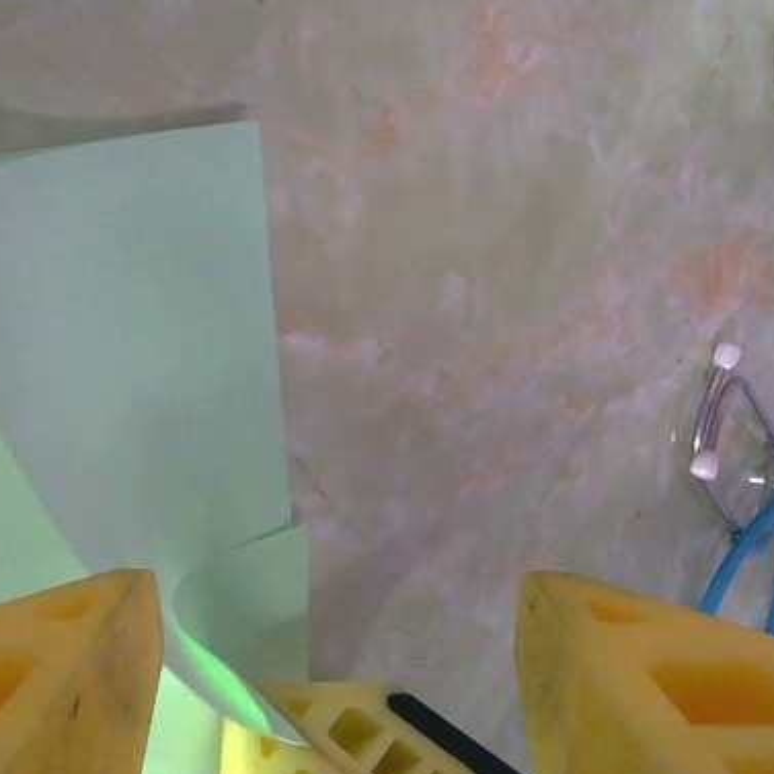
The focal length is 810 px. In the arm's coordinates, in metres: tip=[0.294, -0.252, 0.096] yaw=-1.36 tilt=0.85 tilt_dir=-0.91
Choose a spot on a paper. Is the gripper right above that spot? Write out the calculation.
Paper: at (103, 387)
Where the gripper would land: (27, 409)
Error right in the picture ~ 0.016 m
Error up in the picture ~ 0.001 m
Picture right, in the arm's axes = (cos(yaw), sin(yaw)) = (cos(-1.36), sin(-1.36)) = (0.209, -0.978)
Picture up, in the arm's axes = (-sin(yaw), cos(yaw)) = (0.978, 0.209)
Move = error right * picture right + error up * picture up = 0.016 * (0.209, -0.978) + 0.001 * (0.978, 0.209) = (0.004, -0.015) m
Target = tip + move = (0.294, -0.252) + (0.004, -0.015) = (0.298, -0.267) m
Length of the move = sqrt(0.004**2 + (-0.015)**2) = 0.016 m
Lined up (within 0.02 m)? 0.016 < 0.02, so yes
